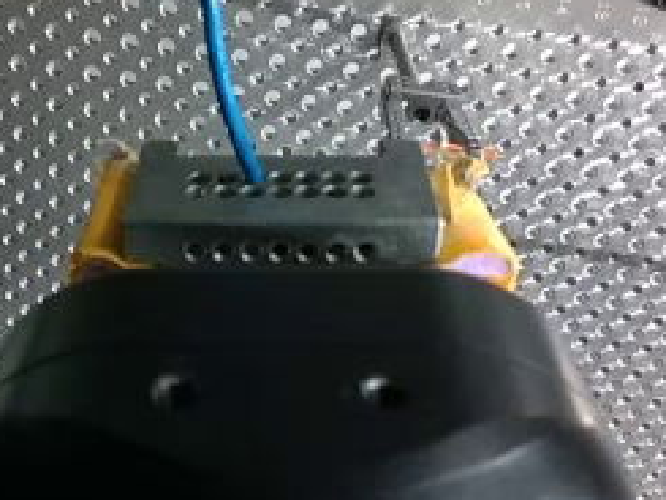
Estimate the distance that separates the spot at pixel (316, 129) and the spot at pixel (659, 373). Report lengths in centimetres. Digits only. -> 27.4
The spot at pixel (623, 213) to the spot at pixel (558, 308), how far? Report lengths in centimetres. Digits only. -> 7.1
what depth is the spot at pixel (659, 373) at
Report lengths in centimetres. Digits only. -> 54.2
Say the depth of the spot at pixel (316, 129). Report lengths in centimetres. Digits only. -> 45.6
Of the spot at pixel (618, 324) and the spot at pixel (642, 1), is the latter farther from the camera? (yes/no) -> No
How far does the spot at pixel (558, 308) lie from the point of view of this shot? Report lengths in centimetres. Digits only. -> 51.9
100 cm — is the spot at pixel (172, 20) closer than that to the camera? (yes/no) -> Yes
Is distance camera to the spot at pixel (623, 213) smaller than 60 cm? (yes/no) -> Yes
